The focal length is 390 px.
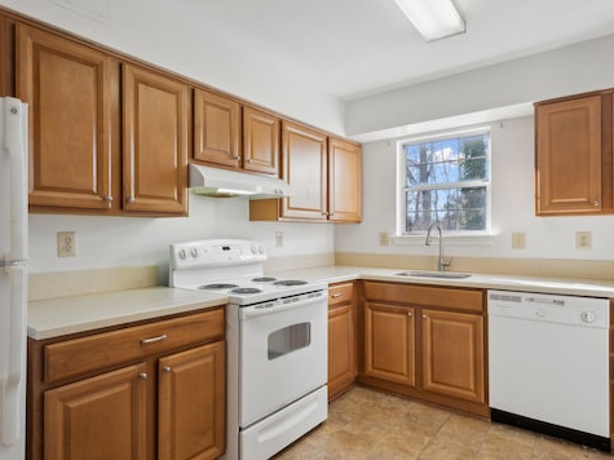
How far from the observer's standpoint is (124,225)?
223 centimetres

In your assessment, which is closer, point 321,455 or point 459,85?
point 321,455

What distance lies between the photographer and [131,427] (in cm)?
159

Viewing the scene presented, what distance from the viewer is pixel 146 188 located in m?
2.03

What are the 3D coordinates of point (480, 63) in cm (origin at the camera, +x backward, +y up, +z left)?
(-283, 119, -124)

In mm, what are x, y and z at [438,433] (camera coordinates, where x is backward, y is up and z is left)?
(-2392, -1243, -804)

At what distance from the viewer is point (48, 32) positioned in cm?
169

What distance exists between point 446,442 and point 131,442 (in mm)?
1726

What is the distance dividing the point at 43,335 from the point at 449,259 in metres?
2.87

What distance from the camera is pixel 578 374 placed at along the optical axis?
87.3 inches

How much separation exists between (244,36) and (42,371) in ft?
6.95

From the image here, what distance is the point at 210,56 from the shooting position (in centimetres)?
239

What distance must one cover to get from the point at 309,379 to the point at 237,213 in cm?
127

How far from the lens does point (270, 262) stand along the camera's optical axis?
3.17 meters

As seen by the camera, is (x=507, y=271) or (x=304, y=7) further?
(x=507, y=271)

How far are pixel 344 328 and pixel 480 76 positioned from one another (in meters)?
2.09

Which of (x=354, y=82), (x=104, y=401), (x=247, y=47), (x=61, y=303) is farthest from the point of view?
(x=354, y=82)

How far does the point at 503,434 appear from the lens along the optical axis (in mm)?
2371

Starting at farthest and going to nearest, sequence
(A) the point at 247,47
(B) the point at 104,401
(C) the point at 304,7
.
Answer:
(A) the point at 247,47 → (C) the point at 304,7 → (B) the point at 104,401

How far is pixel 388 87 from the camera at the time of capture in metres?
3.29

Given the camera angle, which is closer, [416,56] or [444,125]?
[416,56]

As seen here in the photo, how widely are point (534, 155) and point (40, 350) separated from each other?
121 inches

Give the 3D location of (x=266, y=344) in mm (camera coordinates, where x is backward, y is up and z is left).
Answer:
(-2078, -607, 213)
